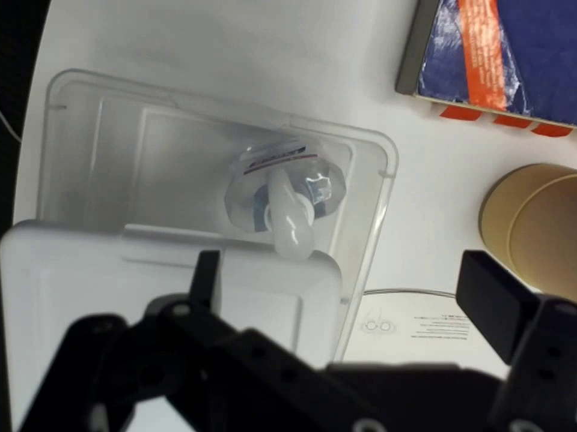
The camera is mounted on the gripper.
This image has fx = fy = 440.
How far is point (210,186) from where the picture was taken?

0.373 m.

What's the range from the camera to the hand sanitizer at pixel (286,201)?

0.220 m.

For this image, determine the depth of point (552,83).

0.322 m.

Give me the range from the camera to point (186,273).

0.246 m.

How far do you reckon point (536,170) is from the hand sanitizer at pixel (286,201)?

0.250 m.

What's the range from the camera to point (374,78)?

0.358 m.

